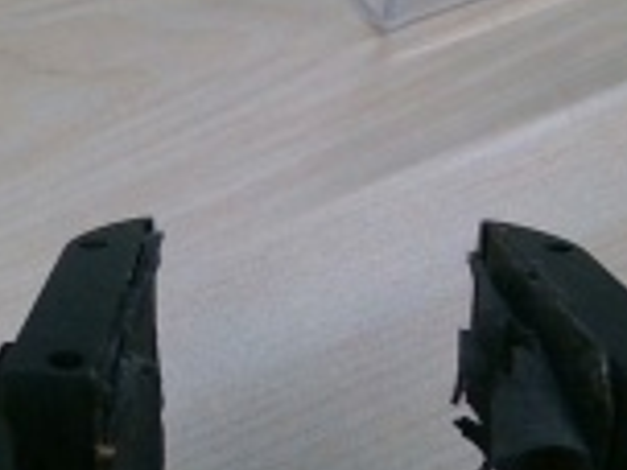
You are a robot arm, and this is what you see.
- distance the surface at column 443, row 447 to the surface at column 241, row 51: 9.2 cm
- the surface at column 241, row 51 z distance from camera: 18.9 cm
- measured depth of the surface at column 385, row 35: 19.3 cm
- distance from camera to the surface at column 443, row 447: 14.4 cm
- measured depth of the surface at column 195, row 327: 15.4 cm
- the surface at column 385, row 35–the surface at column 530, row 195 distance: 4.8 cm
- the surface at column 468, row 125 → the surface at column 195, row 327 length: 6.9 cm
